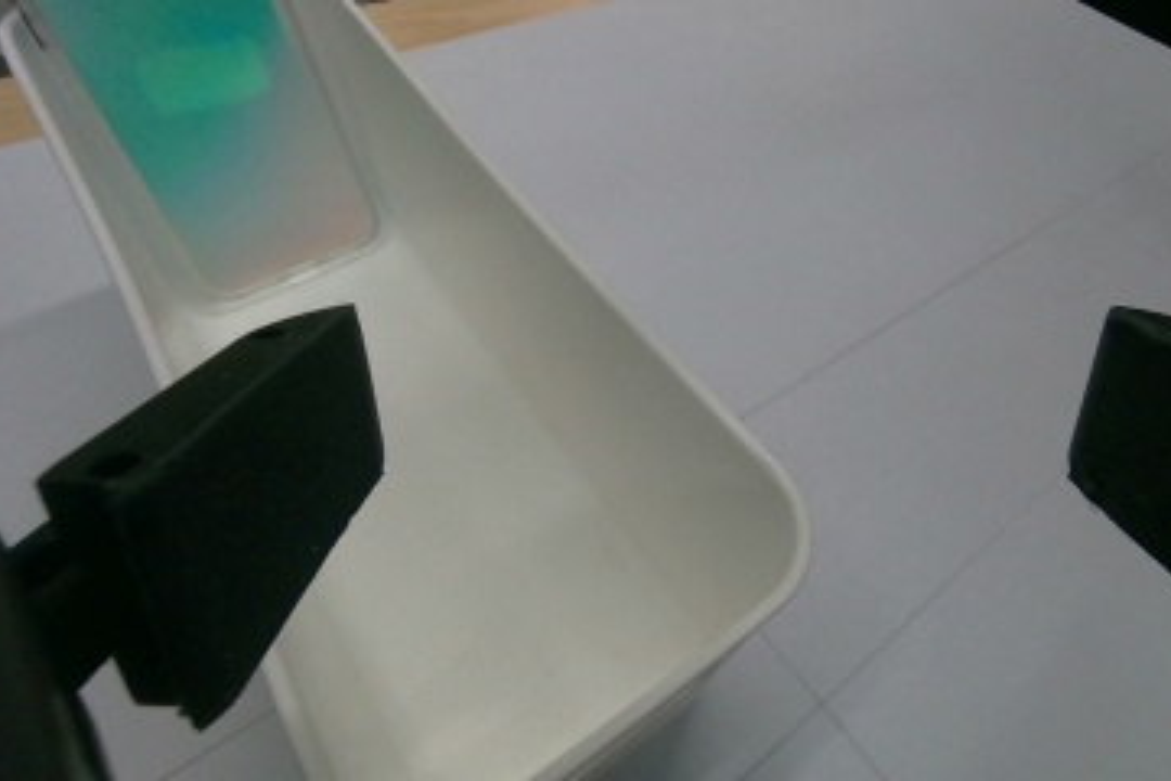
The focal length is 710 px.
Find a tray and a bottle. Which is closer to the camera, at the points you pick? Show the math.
Tray: at (528, 538), depth ≈ 23.2 cm
Bottle: at (235, 131), depth ≈ 26.1 cm
Depths: 23.2 < 26.1
Answer: tray
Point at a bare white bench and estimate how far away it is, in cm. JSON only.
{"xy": [967, 245], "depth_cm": 35.4}
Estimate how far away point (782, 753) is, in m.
0.20
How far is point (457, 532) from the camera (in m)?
0.23
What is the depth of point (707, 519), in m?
0.18
